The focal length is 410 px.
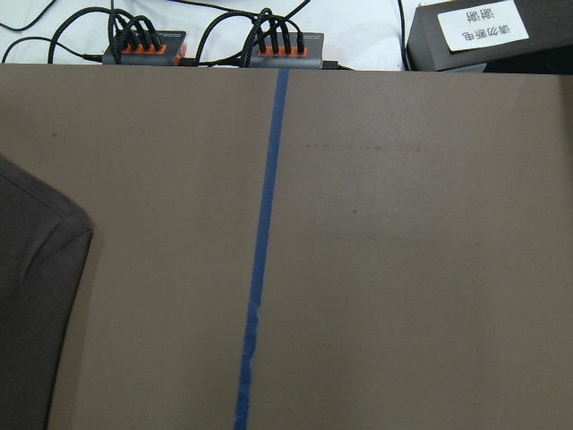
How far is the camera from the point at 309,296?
1.102ft

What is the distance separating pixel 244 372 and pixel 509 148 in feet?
0.947

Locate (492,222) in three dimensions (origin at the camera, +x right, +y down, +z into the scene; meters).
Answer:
(0.168, 0.007, 0.338)

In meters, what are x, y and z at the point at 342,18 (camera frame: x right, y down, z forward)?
(0.070, -0.250, 0.530)

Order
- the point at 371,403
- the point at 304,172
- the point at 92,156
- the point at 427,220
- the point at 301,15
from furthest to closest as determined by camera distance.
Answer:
the point at 301,15, the point at 92,156, the point at 304,172, the point at 427,220, the point at 371,403

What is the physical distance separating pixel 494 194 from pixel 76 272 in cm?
36.2

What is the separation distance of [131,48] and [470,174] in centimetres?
41.9

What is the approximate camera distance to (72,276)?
0.359 meters

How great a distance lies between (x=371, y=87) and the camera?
1.256 ft

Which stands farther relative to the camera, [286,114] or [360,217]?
[286,114]

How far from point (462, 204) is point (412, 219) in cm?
4.3

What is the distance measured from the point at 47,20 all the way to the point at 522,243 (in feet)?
2.140

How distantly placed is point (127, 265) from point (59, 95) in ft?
0.641

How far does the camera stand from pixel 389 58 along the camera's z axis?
0.508 metres

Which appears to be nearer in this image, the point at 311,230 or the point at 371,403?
the point at 371,403

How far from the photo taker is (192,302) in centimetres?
34.4

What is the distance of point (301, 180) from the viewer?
36.5 cm

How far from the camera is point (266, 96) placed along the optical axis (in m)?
0.391

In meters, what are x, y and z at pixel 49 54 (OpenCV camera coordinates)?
(-0.263, -0.176, 0.456)

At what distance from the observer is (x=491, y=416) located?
0.982ft

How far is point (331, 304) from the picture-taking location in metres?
0.333

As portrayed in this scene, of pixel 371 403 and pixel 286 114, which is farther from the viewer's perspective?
pixel 286 114

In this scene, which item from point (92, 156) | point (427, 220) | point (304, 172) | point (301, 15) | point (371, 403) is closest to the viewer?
point (371, 403)
